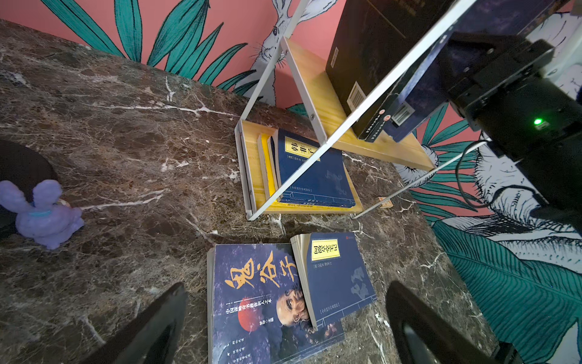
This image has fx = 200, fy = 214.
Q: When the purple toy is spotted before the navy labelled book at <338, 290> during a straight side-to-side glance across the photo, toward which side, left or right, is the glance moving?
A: right
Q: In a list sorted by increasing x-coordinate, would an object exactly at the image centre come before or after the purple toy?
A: after
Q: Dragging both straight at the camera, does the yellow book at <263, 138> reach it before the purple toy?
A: no
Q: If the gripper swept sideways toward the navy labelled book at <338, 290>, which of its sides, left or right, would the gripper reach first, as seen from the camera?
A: left
